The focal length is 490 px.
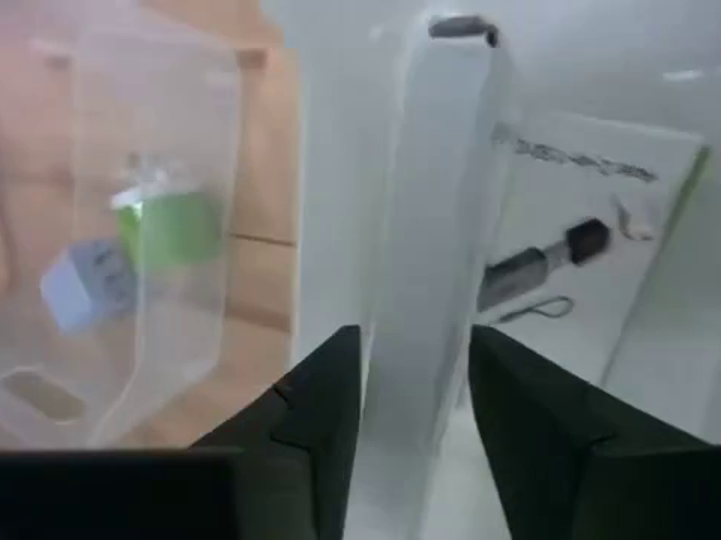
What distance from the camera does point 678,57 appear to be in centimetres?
14.2

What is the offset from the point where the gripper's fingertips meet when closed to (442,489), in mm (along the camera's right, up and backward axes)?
(22, -77, -103)

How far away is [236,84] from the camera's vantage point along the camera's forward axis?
22.7cm

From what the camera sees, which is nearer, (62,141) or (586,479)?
(586,479)

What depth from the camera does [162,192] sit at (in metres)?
0.22

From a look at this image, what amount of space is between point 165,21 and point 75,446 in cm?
30.4

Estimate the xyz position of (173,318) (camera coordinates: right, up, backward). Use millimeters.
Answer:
(-106, -28, -282)

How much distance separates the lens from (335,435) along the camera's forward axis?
0.231 ft

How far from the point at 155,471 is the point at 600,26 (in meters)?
0.17

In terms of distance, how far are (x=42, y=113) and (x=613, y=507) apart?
0.35 m

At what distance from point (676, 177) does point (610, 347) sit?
6.1 cm

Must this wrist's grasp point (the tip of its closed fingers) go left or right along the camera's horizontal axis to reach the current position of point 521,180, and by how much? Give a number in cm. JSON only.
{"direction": "right", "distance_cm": 4.3}

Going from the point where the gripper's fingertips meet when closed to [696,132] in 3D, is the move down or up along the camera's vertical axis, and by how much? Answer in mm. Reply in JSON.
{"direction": "up", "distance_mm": 60}

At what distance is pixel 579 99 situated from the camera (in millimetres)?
158

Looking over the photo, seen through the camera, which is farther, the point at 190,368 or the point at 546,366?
the point at 190,368

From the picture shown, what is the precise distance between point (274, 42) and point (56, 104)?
16.5cm

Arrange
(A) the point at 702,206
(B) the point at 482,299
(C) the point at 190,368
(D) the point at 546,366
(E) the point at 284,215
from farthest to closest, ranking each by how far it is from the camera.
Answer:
1. (C) the point at 190,368
2. (E) the point at 284,215
3. (B) the point at 482,299
4. (A) the point at 702,206
5. (D) the point at 546,366

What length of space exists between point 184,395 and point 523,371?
255 mm

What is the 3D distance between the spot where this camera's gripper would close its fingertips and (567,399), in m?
0.04

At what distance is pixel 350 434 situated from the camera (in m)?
0.09

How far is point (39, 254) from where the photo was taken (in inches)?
13.22

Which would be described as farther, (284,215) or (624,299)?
(284,215)

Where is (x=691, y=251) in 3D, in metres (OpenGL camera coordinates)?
(0.106, 0.006, -0.151)

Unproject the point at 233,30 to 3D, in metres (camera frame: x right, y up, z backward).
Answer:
(-0.057, 0.108, -0.222)

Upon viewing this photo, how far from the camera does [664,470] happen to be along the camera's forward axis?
4.7cm

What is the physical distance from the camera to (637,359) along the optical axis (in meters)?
0.17

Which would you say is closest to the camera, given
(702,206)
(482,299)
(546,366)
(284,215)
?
(546,366)
